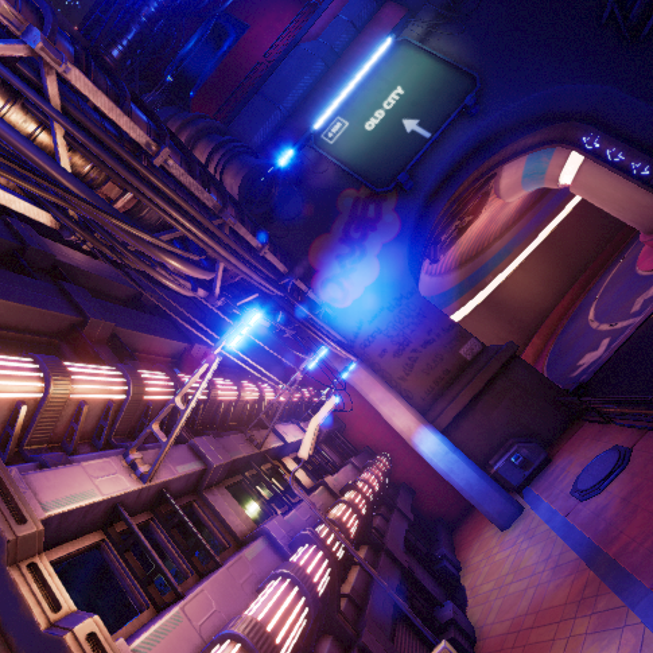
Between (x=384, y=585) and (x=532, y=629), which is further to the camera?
(x=532, y=629)

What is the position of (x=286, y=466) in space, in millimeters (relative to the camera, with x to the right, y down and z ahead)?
(-1302, 4301, 13360)

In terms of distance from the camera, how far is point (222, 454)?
9.30m

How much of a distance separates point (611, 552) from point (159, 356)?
12.4m

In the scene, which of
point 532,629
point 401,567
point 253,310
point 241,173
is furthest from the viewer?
point 241,173

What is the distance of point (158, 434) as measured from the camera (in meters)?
6.75

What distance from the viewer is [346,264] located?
74.9ft

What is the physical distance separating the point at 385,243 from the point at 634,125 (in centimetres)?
1332

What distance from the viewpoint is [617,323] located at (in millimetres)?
27291

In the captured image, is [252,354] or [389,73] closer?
[252,354]

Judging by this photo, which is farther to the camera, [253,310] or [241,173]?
[241,173]

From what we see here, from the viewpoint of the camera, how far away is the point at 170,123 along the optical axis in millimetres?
23988

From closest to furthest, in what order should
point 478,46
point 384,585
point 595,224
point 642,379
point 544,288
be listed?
point 384,585
point 642,379
point 478,46
point 544,288
point 595,224

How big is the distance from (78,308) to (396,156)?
704 inches

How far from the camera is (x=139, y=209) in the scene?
782 centimetres

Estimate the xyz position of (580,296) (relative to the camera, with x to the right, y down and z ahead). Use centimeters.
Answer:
(2943, -358, 5315)

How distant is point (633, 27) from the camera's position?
2104 cm

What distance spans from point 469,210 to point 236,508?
26433 millimetres

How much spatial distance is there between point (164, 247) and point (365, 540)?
1094cm

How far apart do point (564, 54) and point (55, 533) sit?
27891 mm

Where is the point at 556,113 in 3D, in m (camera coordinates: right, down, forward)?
(12.24, -11.47, 24.02)

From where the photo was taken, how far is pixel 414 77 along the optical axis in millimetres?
23029

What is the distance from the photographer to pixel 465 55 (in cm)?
2329
